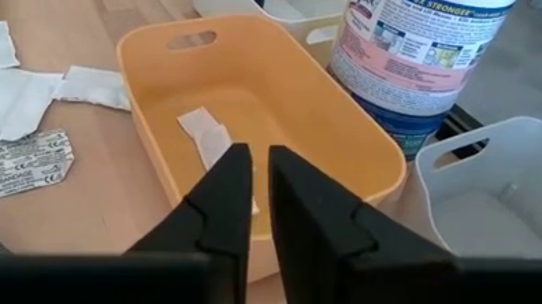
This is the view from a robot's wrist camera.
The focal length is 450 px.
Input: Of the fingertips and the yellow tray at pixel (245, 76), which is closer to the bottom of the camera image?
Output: The fingertips.
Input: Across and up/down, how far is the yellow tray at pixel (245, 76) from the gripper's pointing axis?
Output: 11 mm to the right and 80 mm down.
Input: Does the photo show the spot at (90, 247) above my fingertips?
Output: No.
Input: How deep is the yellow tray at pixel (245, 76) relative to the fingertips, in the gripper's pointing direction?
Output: About 298 mm.
